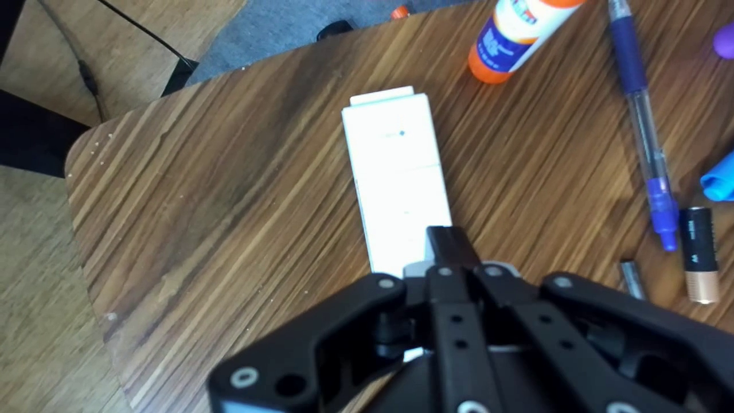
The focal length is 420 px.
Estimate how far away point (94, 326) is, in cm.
115.4
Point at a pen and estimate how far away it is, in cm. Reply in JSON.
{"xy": [642, 114], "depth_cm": 22.3}
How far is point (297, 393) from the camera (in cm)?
8.7
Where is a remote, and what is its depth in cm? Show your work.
Pixel: (395, 172)
Edges: (356, 190), (442, 173)
Apparent size = √((442 - 356)² + (190 - 173)²) = 88 px
Real size ≈ 4.4 cm
Distance = focal length · real size / apparent size = 420 · 4.4 / 88 = 21.0 cm
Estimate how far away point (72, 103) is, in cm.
117.3
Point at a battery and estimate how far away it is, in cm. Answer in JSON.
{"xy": [698, 252], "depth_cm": 21.6}
